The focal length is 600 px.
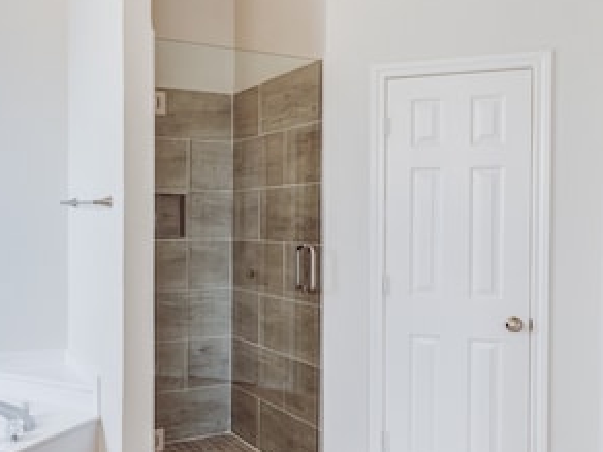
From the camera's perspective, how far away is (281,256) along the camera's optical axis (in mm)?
3285

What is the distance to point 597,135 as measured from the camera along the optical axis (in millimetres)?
2714

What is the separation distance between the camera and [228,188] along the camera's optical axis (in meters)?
3.53

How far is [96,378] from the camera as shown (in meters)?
2.60

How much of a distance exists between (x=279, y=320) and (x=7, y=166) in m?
1.67

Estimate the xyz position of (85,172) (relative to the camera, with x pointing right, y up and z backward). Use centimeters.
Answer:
(-106, 26, -281)

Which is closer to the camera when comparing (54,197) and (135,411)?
(135,411)

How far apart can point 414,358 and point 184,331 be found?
129 cm

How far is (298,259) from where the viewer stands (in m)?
3.17

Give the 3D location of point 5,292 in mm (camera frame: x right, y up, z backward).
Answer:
(-1550, -348, -2924)

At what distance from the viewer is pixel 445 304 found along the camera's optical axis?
285cm

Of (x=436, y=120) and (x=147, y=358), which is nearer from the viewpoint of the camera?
(x=147, y=358)

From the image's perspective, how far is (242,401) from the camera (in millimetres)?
3560

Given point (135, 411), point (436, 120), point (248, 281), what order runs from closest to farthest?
point (135, 411), point (436, 120), point (248, 281)

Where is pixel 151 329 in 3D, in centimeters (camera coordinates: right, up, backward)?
(-63, -43, -242)

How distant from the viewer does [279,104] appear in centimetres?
324

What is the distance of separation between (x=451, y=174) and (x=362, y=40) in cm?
74

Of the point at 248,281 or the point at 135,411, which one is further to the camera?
the point at 248,281

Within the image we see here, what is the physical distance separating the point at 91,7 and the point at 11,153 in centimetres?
87

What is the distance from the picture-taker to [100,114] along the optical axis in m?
2.57

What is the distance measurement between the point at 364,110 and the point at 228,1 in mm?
1477

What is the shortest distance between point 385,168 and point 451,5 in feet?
2.47

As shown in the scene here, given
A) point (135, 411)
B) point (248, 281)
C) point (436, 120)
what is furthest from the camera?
point (248, 281)
